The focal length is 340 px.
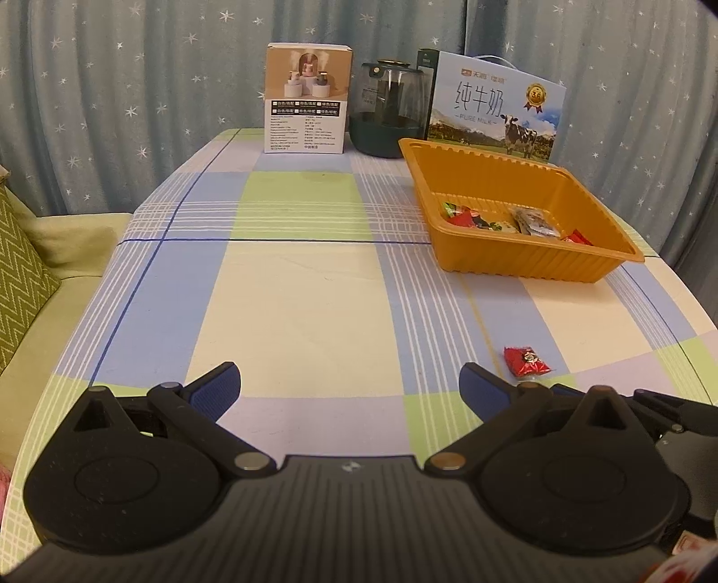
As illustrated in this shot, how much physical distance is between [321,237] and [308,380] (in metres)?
0.168

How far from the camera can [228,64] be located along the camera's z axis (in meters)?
0.587

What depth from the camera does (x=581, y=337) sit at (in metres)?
0.258

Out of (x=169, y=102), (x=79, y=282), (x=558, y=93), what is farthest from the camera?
(x=79, y=282)

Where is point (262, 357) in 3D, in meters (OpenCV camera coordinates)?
(-0.061, 0.050, 0.222)

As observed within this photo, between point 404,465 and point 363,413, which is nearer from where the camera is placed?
point 404,465

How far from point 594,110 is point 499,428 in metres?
1.002

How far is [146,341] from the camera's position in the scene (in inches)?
8.56

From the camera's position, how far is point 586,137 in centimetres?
70.3

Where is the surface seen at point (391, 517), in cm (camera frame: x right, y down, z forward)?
(0.7, 3.9, 4.5)

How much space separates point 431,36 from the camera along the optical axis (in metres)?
0.523

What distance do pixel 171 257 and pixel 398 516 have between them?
0.313 metres

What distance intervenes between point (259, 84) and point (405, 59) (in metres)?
0.322

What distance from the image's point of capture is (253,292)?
0.885ft

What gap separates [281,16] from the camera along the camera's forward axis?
0.531m

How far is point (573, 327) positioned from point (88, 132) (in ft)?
3.614

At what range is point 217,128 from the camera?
693 mm

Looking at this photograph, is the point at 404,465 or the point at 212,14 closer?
the point at 404,465

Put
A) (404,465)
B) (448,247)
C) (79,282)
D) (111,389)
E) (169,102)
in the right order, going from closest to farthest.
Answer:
(404,465), (111,389), (448,247), (169,102), (79,282)

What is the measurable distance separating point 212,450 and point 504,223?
1.275 ft

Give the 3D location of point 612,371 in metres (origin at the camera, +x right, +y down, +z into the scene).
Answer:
(0.238, 0.080, 0.227)

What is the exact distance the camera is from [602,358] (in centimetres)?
23.9

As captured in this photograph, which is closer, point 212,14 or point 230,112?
point 212,14
